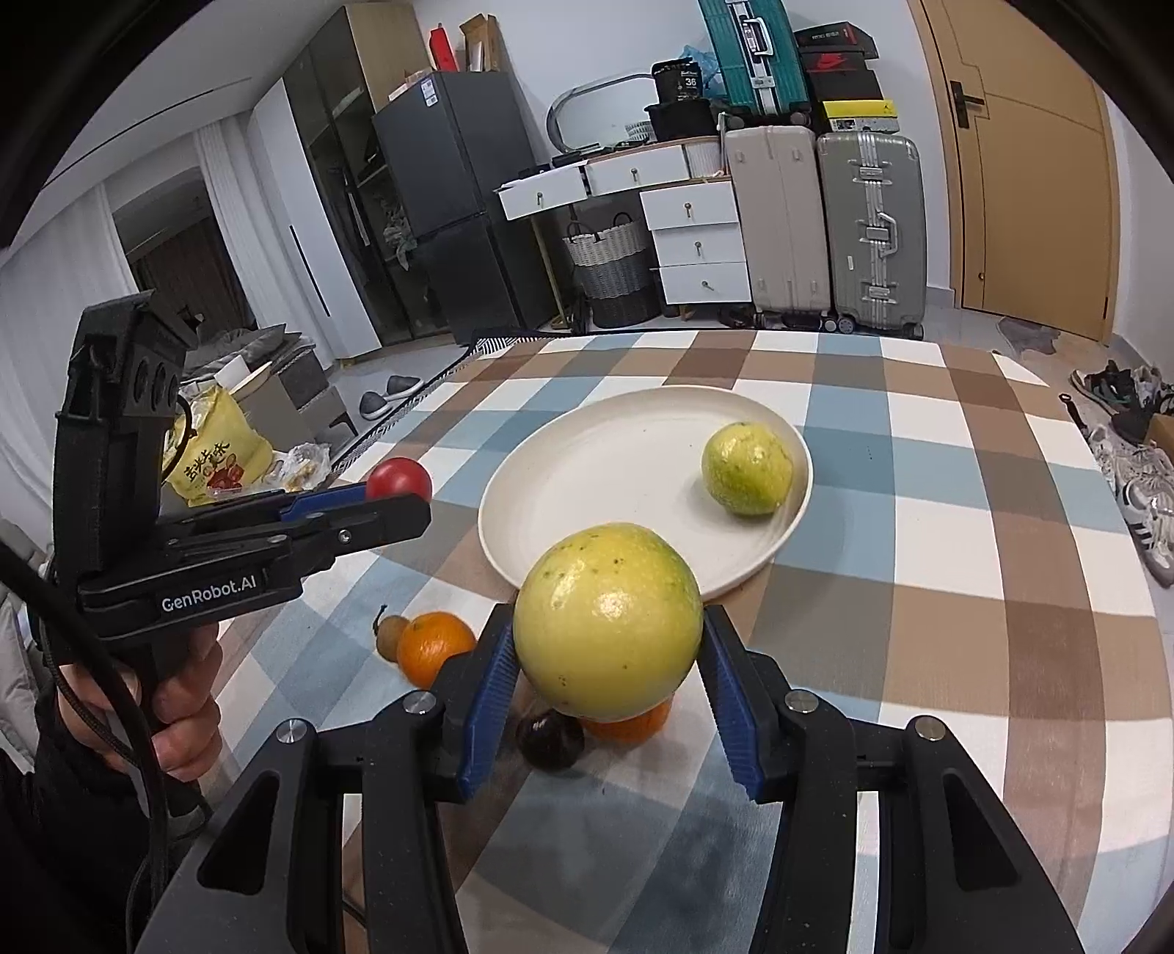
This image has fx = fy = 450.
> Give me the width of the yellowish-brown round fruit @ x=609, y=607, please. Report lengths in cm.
4.9cm
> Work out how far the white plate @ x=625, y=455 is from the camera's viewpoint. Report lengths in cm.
38.2cm
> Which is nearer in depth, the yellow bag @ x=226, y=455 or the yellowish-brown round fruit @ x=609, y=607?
the yellowish-brown round fruit
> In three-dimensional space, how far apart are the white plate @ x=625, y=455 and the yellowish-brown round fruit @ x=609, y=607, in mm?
288mm
